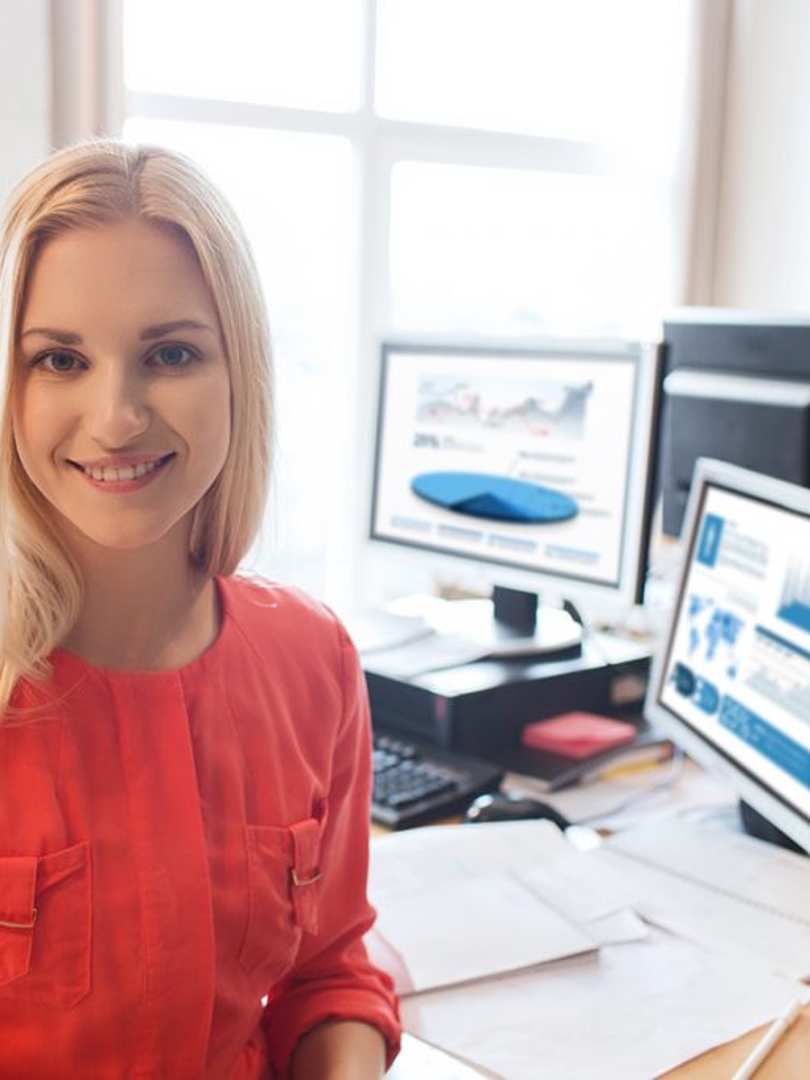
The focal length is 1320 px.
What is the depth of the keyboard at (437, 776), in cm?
161.7
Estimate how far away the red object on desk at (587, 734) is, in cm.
173.4
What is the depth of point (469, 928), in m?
1.249
